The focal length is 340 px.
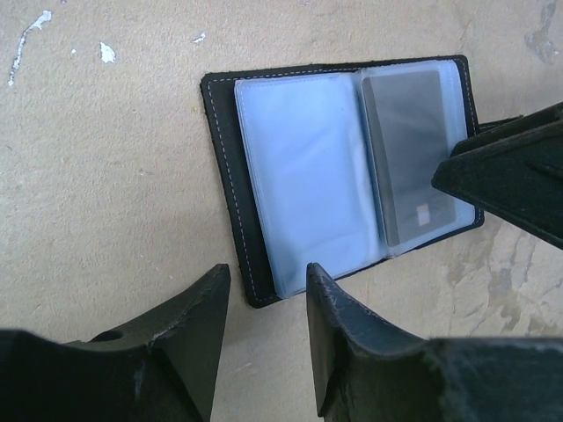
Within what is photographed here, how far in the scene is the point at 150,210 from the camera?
0.14m

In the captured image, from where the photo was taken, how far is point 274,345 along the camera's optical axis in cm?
16.6

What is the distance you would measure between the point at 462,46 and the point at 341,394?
216 mm

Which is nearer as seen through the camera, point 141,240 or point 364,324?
point 364,324

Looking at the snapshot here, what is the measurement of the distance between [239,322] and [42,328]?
0.251 feet

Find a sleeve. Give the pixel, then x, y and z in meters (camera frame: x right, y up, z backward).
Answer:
[413, 158], at (0.066, 0.029, -0.176)

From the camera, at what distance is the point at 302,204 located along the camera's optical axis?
15.5 cm

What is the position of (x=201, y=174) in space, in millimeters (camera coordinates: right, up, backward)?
(-36, 17, -146)

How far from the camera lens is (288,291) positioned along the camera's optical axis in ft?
0.51

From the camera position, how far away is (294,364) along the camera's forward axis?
0.17m

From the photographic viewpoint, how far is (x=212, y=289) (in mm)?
109

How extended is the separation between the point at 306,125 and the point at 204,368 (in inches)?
4.22

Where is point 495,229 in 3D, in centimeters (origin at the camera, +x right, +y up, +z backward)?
(14.0, -1.0, -22.6)

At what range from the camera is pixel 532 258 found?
0.24 metres

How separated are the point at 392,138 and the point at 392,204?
0.108ft

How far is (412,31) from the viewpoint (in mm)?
187

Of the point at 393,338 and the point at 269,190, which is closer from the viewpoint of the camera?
the point at 393,338
